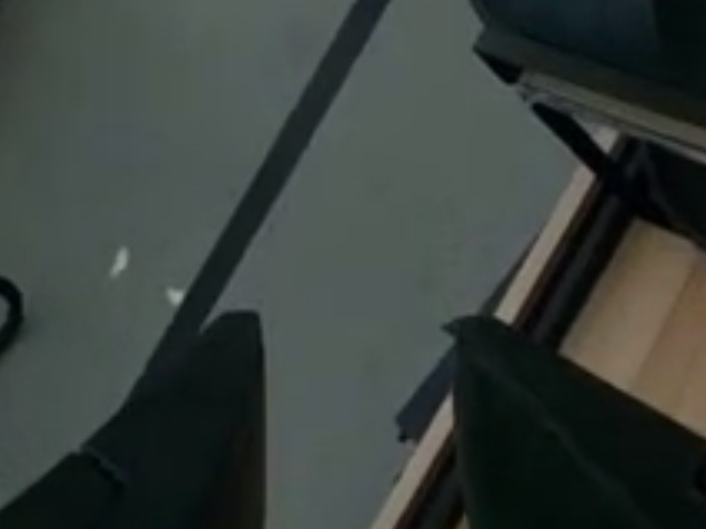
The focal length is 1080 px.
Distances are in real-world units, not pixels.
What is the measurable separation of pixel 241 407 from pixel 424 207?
64.18 inches

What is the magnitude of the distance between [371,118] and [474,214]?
28.8 centimetres

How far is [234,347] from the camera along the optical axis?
3.86 inches

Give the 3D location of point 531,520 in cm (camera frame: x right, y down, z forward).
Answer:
(1.3, 2.0, 8.6)

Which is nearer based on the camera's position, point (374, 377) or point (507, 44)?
point (507, 44)

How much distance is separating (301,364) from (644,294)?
1.227 meters

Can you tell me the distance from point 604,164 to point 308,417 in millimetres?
1214

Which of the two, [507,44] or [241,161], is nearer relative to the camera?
[507,44]

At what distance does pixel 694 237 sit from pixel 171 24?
1.841 metres

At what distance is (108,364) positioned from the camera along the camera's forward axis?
6.449 ft

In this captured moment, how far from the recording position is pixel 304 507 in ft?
5.384

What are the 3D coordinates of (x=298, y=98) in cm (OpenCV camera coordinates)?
(-10.2, -30.2, 193.4)

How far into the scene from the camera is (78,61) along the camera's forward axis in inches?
91.86

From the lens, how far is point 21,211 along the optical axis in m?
2.252

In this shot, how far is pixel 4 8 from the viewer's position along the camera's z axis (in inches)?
101.29

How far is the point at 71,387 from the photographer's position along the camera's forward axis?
1.993m

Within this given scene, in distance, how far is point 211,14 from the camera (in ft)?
7.026

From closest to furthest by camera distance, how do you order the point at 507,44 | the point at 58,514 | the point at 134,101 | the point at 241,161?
the point at 58,514 → the point at 507,44 → the point at 241,161 → the point at 134,101

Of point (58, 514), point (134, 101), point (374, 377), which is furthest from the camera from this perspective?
point (134, 101)

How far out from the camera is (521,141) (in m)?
1.652

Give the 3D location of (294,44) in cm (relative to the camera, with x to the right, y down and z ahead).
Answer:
(-11.1, -41.0, 198.7)

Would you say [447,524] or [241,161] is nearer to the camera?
[447,524]

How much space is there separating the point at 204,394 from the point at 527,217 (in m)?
1.544
